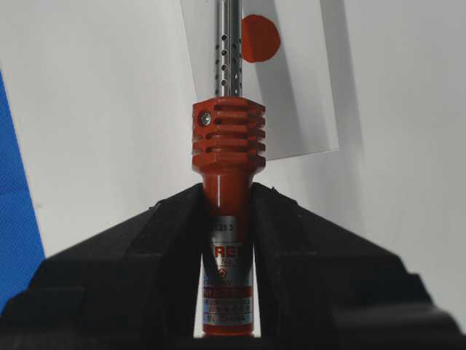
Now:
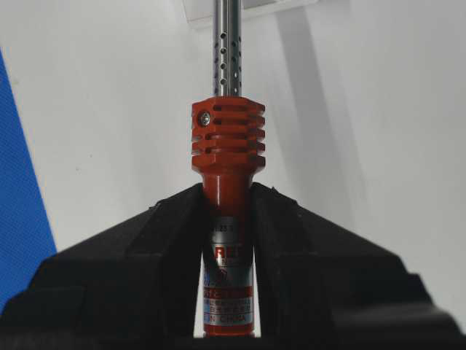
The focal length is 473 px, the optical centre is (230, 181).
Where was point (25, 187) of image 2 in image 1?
hidden
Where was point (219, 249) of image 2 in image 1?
moved
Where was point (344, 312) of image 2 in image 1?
on the gripper
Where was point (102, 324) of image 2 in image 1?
on the gripper
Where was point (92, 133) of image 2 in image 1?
hidden
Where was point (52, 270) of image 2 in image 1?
on the gripper
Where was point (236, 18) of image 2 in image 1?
moved
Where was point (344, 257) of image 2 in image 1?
on the gripper
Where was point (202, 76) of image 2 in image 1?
hidden
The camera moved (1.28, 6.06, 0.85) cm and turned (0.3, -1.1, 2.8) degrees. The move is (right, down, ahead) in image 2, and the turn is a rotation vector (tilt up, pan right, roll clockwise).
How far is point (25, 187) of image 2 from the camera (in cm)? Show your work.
Same point in image 1: hidden, so can't triangulate
Estimated depth ~ 22.5 cm
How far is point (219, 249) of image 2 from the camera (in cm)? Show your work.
Same point in image 1: it moved, so can't triangulate
Estimated depth ~ 14.5 cm
